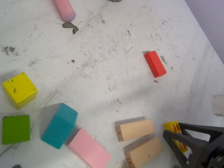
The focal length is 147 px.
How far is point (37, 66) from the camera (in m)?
0.232
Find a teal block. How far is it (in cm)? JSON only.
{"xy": [59, 124], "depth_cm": 19.4}
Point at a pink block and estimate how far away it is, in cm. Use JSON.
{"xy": [88, 150], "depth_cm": 20.7}
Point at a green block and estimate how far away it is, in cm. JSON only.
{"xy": [15, 129], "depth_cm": 17.7}
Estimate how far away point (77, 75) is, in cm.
25.8
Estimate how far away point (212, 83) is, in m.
0.469
